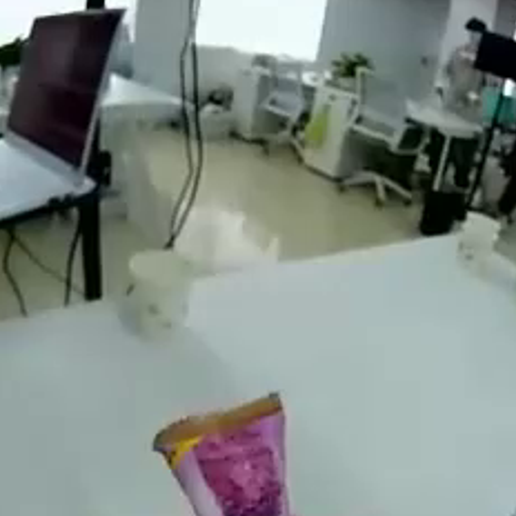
For the white paper cup seen at (161, 279) to come early in a sideways sweep across the picture, which side should the sweep start on, right or left?
Left.

Which vertical edge of the frame is not the closest one to the white paper cup seen at (161, 279), right or left?
Right.

